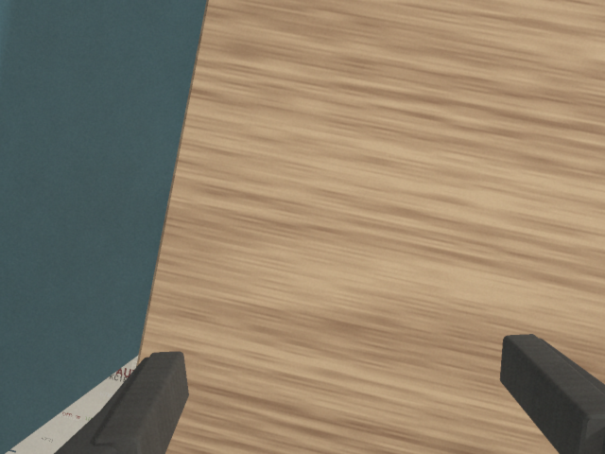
[request] how much further does the gripper need to advance to be level with the point at [501, 433]
1: 0.798 m
2: 0.167 m
3: 0.365 m
4: 0.076 m
[reply] 4
[request] Quick sanity check: is the point at [415, 241] closer than 0.3 m to the end effector tips?
1: Yes
2: No
[reply] 1
[request] what sideways move puts the gripper in line with the point at [501, 433]?
1: 0.090 m to the left
2: 0.090 m to the right
[reply] 2
[request] Is the point at [301, 258] less than 0.3 m away from the gripper tips or not?
1: No
2: Yes
[reply] 2
